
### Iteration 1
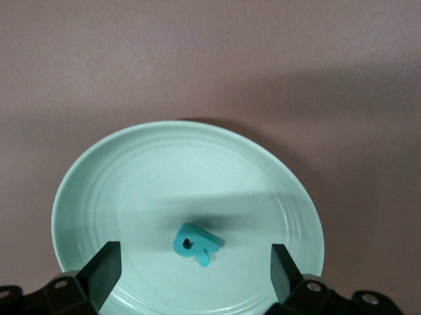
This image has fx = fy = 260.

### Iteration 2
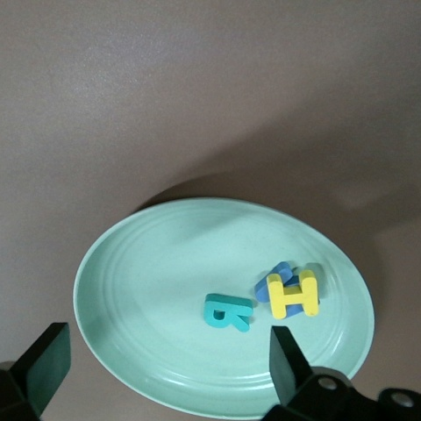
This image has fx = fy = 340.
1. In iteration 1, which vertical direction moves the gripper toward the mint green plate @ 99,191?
Up
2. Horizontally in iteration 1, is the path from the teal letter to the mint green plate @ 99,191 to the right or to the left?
Left
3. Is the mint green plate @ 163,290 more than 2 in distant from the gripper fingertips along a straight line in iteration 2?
Yes
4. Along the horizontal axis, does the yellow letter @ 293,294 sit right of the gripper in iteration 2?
Yes
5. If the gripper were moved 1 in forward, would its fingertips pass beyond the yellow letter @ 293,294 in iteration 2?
No
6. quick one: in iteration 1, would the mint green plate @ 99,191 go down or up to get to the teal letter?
Down
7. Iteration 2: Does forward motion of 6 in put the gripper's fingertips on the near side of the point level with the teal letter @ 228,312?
No
